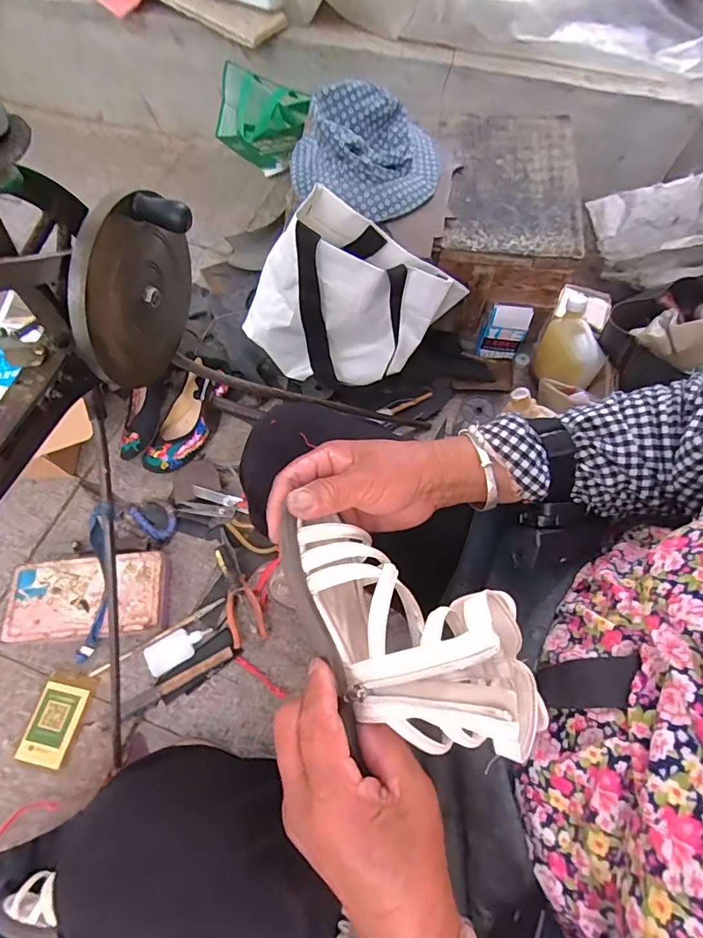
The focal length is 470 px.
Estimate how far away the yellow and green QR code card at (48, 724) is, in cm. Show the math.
Opposite edges: (71, 684), (35, 766)
Physical span ≈ 12.7 cm
Span in the image = √((71 − 35)² + (766 − 684)²) = 90 px
Depth = focal length × physical span / span in the image = 470 × 12.7 / 90 = 66.3 cm
